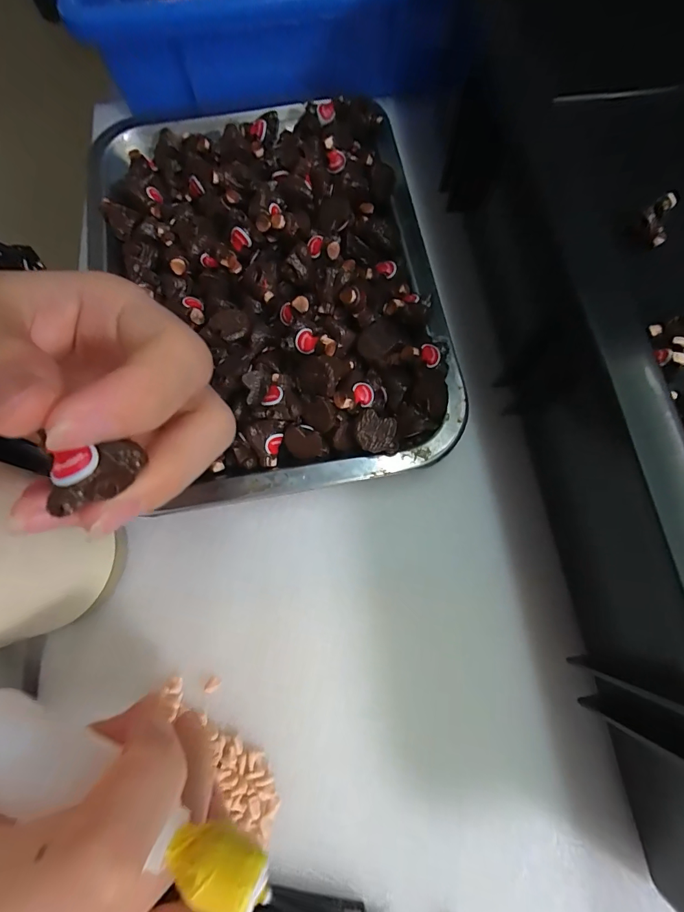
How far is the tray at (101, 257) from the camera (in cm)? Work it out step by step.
Opposite edges: (255, 111), (255, 499)
Physical size ~ 21.5 cm
Apparent size = 499 - 111 = 388 px
Focal length ~ 410 px
Depth = focal length * physical size / apparent size = 410 * 21.5 / 388 = 22.7 cm
